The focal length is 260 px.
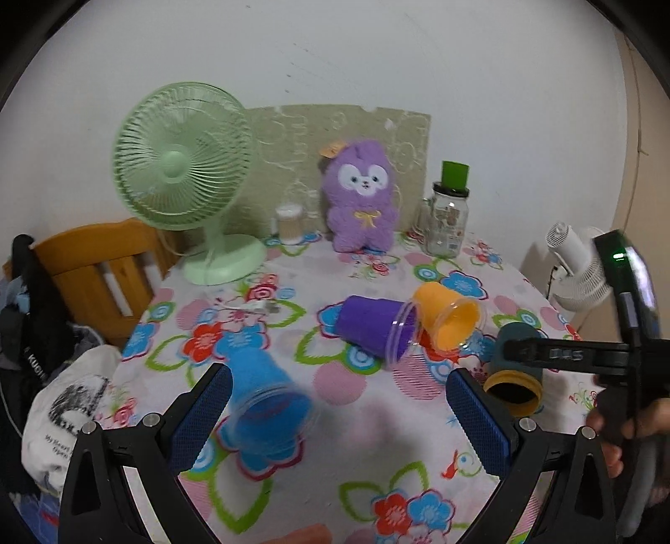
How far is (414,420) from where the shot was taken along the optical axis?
216 millimetres

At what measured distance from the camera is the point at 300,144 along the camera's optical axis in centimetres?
44.9

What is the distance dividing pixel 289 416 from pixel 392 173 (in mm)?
448

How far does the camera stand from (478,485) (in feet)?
0.499

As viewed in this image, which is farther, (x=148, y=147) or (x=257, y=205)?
(x=257, y=205)

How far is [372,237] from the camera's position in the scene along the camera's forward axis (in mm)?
468

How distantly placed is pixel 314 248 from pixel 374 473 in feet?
1.341

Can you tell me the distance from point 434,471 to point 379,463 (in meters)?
0.050

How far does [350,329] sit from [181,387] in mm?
202

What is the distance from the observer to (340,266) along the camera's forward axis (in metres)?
0.443

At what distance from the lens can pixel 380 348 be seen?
0.245 metres

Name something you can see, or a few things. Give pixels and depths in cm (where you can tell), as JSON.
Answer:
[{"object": "blue cup", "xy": [267, 402]}, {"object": "green lid", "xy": [455, 175], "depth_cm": 39.2}, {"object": "flowered tablecloth", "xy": [355, 452], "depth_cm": 19.3}, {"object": "orange cup", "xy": [448, 317]}, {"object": "purple cup", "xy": [373, 324], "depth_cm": 24.7}, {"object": "green desk fan", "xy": [184, 167], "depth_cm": 25.1}]

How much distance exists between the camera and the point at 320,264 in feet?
1.474

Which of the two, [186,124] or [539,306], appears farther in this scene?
[539,306]

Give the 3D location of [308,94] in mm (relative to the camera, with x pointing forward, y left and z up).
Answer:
(388, 56, 381)

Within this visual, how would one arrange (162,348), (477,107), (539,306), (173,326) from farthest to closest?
(477,107), (539,306), (173,326), (162,348)

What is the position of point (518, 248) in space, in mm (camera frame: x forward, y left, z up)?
(672, -582, 139)

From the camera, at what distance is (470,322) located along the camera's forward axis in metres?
0.287
